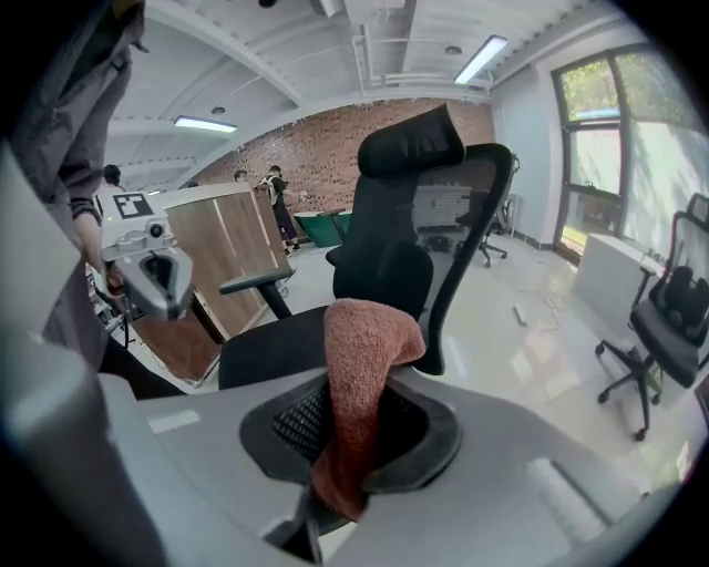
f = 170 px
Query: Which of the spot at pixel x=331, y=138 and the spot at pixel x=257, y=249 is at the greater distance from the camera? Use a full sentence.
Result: Of the spot at pixel x=331, y=138 and the spot at pixel x=257, y=249, the camera is farther from the spot at pixel x=331, y=138.
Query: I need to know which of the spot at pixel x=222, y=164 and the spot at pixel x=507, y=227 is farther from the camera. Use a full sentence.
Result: From the camera's viewpoint, the farther of the spot at pixel x=222, y=164 and the spot at pixel x=507, y=227 is the spot at pixel x=222, y=164.
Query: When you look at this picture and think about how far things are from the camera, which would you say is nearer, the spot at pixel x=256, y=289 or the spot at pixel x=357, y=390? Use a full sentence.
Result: Between the spot at pixel x=256, y=289 and the spot at pixel x=357, y=390, the lens is nearest to the spot at pixel x=357, y=390.
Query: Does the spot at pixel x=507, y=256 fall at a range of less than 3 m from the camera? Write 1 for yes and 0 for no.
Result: 1
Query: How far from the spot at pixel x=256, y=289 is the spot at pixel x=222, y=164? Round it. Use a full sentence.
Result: The segment joining the spot at pixel x=222, y=164 and the spot at pixel x=256, y=289 has a length of 4.0 m.
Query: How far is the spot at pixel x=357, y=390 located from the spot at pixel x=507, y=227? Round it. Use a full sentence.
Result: A straight line from the spot at pixel x=357, y=390 to the spot at pixel x=507, y=227 would be 2.2 m long.
